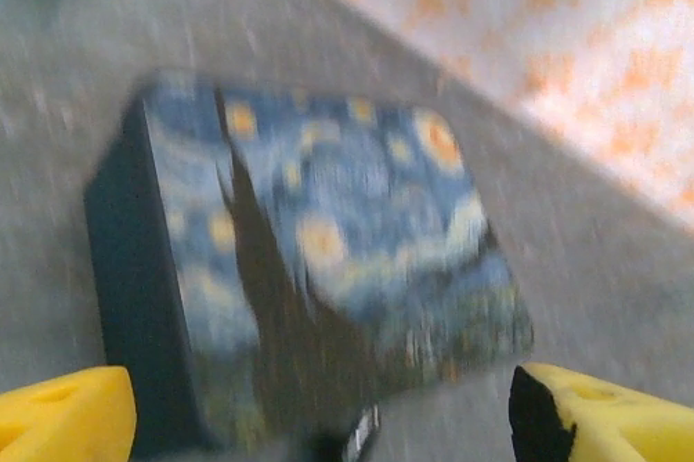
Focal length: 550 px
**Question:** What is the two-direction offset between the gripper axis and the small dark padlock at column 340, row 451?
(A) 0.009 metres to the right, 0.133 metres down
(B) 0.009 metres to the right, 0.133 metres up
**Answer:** (A)

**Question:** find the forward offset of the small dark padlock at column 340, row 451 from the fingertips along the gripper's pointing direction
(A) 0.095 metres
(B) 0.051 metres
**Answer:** (A)

